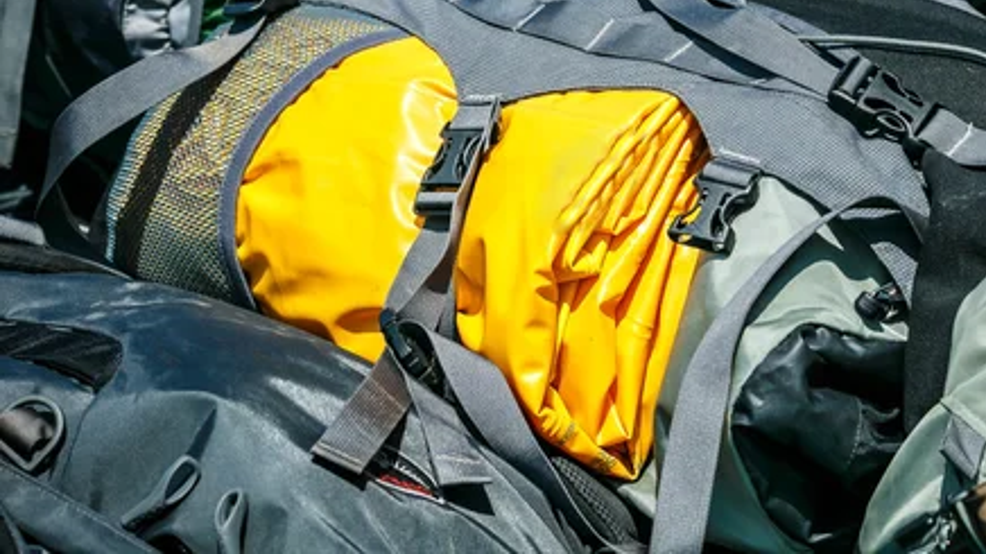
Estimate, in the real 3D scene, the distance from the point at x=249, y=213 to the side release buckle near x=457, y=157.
0.15 m

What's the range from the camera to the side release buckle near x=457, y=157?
1.42 m

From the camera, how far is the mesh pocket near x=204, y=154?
1.52 m

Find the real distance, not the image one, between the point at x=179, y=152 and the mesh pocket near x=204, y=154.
0.02 m

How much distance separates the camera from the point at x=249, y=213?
1.49 m

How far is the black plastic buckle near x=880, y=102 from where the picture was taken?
1.42 m

